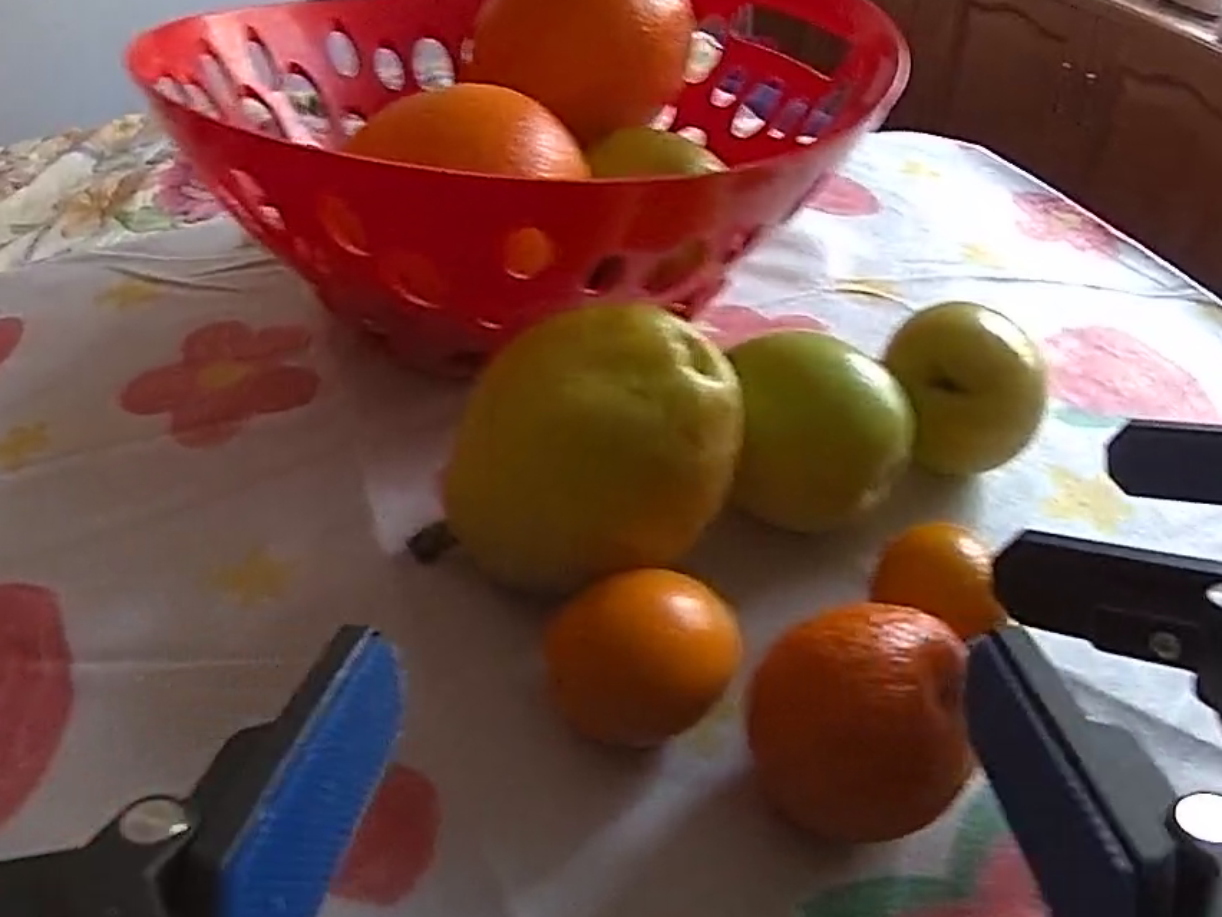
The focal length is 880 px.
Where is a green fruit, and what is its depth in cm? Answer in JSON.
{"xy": [597, 434], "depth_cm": 16.4}
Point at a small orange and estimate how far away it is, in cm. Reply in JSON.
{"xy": [852, 706], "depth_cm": 14.1}
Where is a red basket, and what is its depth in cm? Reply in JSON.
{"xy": [446, 266], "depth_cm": 19.1}
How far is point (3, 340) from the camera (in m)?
0.259
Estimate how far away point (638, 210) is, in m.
0.185
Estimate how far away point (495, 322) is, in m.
0.217
